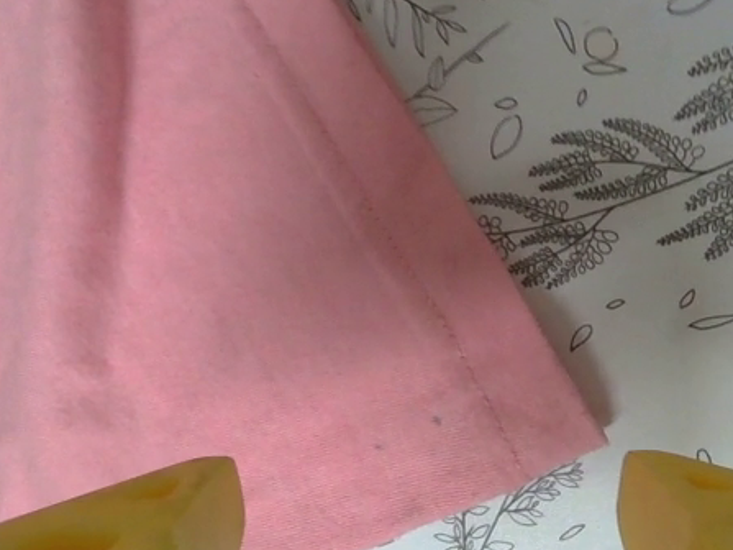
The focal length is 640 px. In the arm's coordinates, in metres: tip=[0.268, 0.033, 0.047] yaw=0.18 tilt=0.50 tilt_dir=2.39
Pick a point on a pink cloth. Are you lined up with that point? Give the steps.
Pink cloth: at (186, 238)
Going straight down, the gripper lands at: (483, 410)
Error right in the picture ≈ -0.068 m
Error up in the picture ≈ 0.034 m
Picture right, in the arm's axes = (cos(yaw), sin(yaw)) = (cos(0.18), sin(0.18)) = (0.984, 0.179)
Picture up, in the arm's axes = (-sin(yaw), cos(yaw)) = (-0.179, 0.984)
Move = error right · picture right + error up · picture up = -0.068 · (0.984, 0.179) + 0.034 · (-0.179, 0.984) = (-0.073, 0.021) m
Target = tip + move = (0.268, 0.033) + (-0.073, 0.021) = (0.195, 0.054) m
Length of the move = √((-0.073)² + 0.021²) = 0.076 m
Lined up (within 0.02 m)? 0.076 ≥ 0.02, so no
